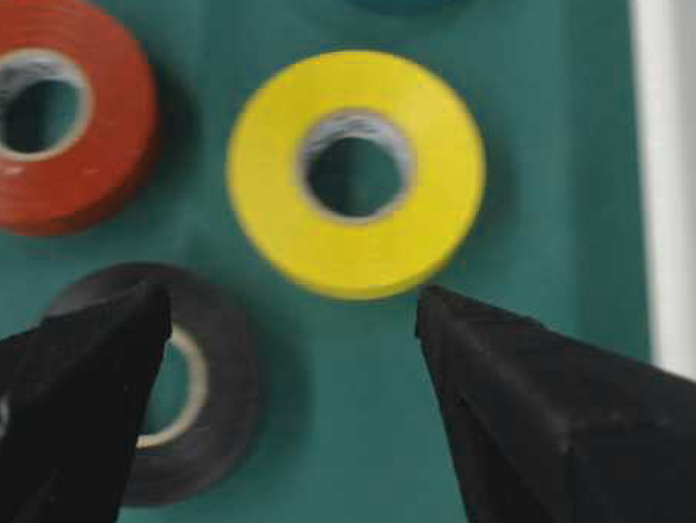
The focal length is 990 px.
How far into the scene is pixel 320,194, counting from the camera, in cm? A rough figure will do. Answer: 31 cm, roughly.
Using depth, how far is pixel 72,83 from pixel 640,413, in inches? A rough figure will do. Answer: That's roughly 10 in.
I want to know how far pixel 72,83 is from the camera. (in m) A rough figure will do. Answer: That's 0.32 m.
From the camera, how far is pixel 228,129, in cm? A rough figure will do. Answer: 32 cm from the camera.
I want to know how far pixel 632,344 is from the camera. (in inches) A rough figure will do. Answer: It's about 12 in away.
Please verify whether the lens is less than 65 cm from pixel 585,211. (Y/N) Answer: Y
